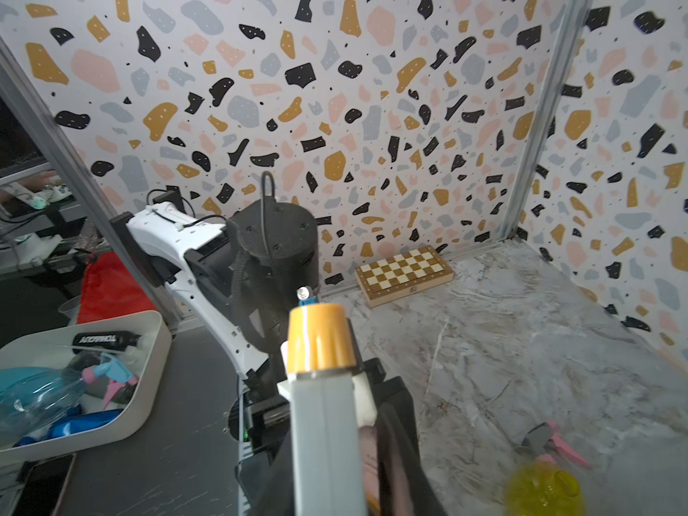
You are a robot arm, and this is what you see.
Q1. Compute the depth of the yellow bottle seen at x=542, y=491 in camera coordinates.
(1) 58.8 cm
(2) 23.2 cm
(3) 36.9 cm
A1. (3) 36.9 cm

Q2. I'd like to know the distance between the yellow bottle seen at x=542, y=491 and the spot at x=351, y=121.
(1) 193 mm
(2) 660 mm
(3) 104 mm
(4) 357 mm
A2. (2) 660 mm

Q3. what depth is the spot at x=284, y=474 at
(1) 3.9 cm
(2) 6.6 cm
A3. (2) 6.6 cm

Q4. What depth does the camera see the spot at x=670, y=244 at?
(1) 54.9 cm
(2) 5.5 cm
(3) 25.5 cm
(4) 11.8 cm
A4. (1) 54.9 cm

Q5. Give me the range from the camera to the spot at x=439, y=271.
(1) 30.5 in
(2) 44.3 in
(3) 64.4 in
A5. (1) 30.5 in

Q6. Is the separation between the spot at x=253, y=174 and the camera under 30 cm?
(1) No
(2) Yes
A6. (1) No

